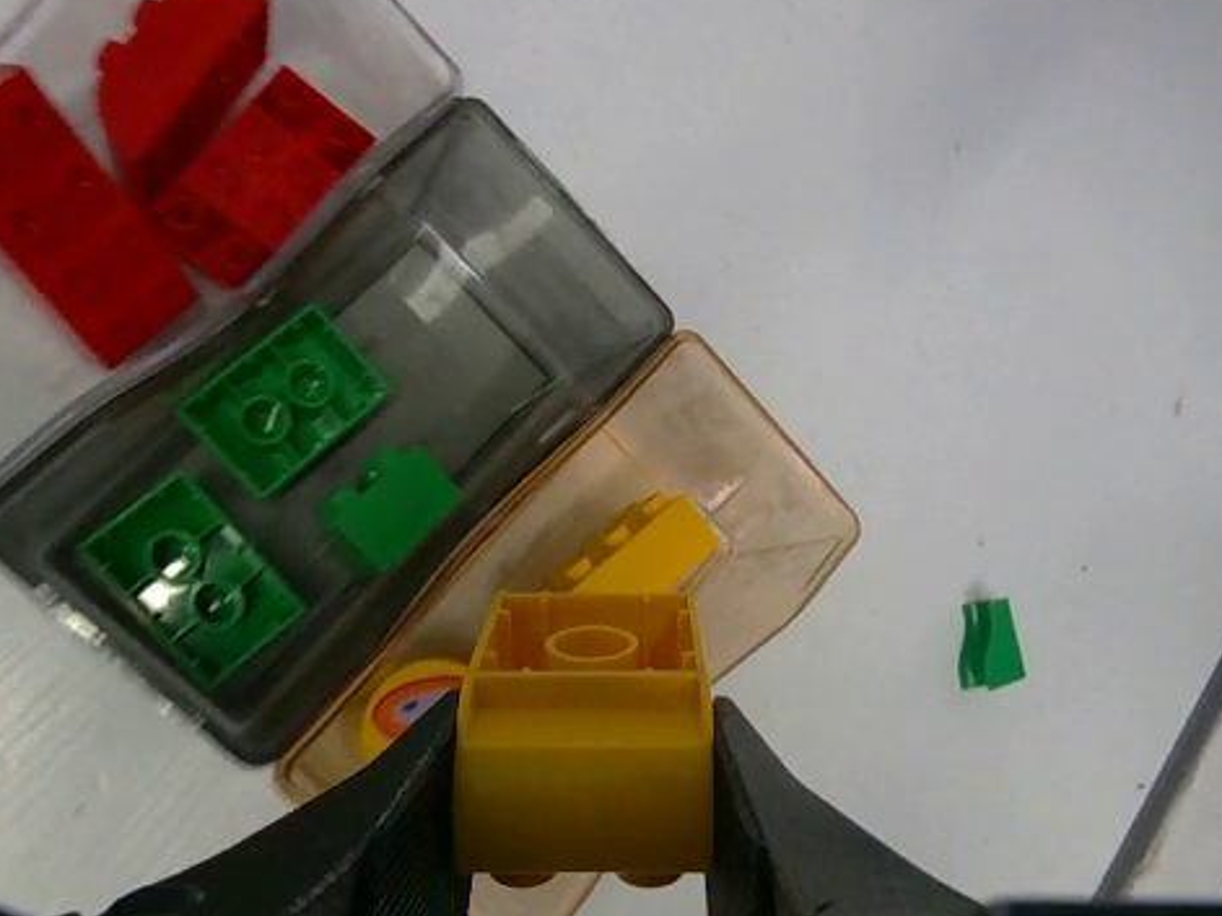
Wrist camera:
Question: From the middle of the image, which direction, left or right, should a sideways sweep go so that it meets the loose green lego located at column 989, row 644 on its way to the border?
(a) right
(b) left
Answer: (a)

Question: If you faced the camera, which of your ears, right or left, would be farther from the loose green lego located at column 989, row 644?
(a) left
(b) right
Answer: (b)

